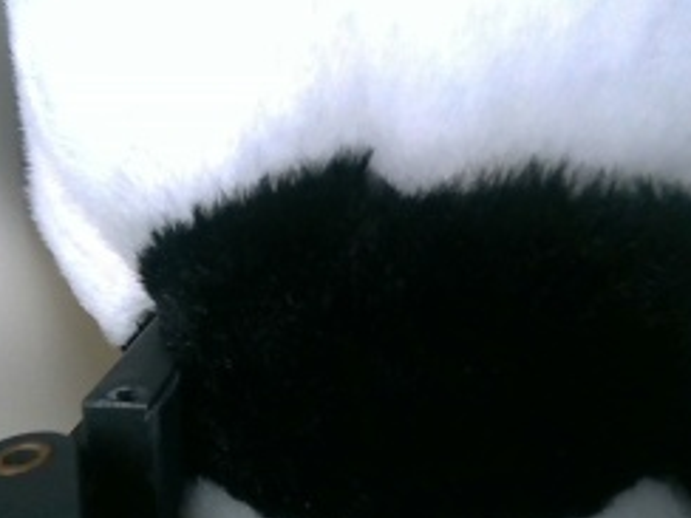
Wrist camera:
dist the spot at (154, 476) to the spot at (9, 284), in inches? Straight line: 8.6 in.
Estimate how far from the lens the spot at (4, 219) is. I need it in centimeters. I'd estimate 25.8 cm.
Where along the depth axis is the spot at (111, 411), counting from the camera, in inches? I'd say 2.7 in.
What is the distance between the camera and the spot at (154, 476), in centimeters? It's 7.0 cm away.
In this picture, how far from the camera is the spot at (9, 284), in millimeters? I'd estimate 253 mm.
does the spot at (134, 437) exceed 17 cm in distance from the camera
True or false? False.
